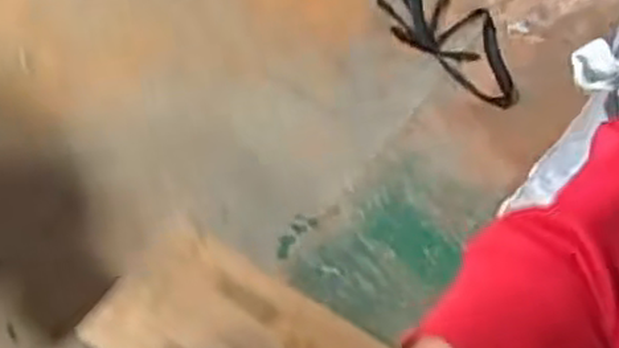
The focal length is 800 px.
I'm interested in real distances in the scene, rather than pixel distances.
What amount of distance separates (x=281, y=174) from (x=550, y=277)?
1.165 m

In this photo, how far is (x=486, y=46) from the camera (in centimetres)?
170.0

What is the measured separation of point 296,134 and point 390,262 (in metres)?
0.365

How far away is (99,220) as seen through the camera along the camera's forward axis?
144.4 cm

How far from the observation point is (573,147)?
4.663 ft

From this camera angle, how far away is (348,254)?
4.558 ft

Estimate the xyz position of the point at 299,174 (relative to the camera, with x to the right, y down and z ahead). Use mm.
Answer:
(-21, 1, 1576)

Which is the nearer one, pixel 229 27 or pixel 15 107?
pixel 15 107

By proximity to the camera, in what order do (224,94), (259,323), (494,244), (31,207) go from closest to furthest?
(494,244) → (259,323) → (31,207) → (224,94)

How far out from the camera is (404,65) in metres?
1.762

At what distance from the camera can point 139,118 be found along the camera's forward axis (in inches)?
60.80

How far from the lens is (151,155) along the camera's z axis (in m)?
1.525

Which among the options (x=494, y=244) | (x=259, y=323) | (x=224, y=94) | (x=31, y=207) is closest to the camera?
(x=494, y=244)

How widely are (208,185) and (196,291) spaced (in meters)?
0.878

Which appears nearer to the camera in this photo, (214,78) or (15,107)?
(15,107)

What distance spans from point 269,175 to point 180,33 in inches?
13.41

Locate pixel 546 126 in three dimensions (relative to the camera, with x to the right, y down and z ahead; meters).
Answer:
(0.436, -0.086, 1.543)

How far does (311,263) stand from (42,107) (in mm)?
584

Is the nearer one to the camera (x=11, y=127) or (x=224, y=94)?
(x=11, y=127)

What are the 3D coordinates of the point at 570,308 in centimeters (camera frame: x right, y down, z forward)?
(13.1, 6.8, 41.3)

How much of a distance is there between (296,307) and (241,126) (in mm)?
969

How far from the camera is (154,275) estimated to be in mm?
669

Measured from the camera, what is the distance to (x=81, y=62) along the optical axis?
1.533m
